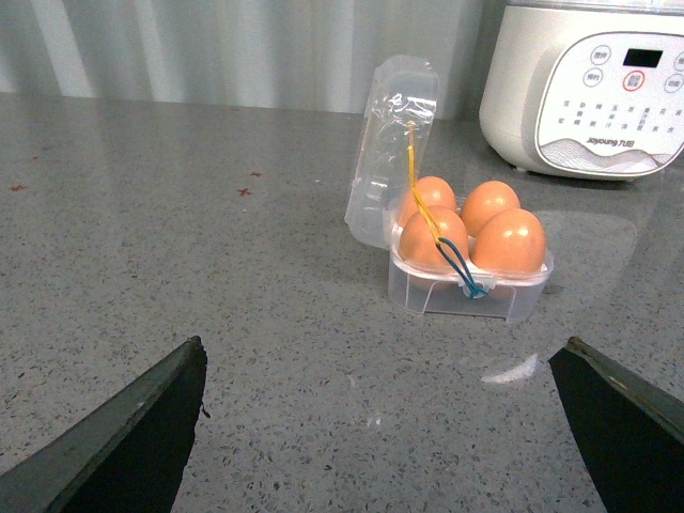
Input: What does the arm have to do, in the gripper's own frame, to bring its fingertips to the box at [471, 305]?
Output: right by 0.072 m, down by 0.084 m, forward by 0.137 m
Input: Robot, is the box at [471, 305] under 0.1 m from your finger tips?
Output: no
